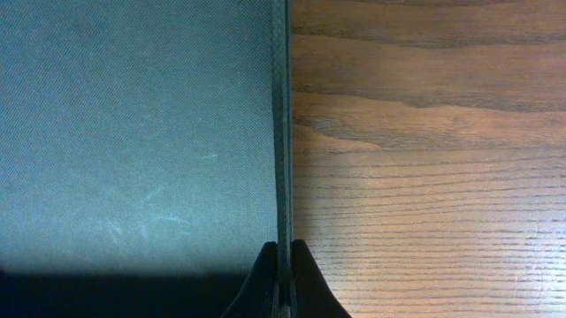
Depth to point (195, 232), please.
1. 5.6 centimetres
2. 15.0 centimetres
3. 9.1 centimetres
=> 2
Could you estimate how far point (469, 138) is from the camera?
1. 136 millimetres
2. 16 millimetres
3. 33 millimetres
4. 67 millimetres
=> 1
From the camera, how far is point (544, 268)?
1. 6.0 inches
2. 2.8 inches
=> 1
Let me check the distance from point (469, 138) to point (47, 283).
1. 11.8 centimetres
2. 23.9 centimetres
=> 2
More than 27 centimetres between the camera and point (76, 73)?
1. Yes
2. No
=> 2
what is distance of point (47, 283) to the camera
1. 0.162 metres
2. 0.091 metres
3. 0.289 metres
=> 1
